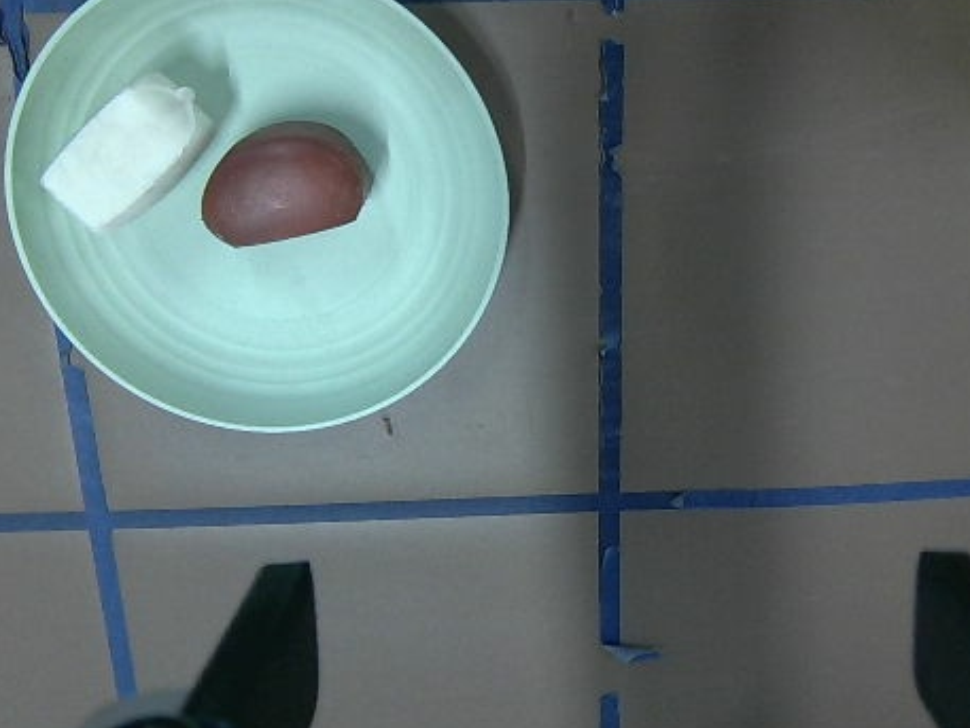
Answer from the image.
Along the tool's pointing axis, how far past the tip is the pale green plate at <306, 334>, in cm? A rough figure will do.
27 centimeters.
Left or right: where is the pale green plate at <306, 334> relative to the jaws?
Left.
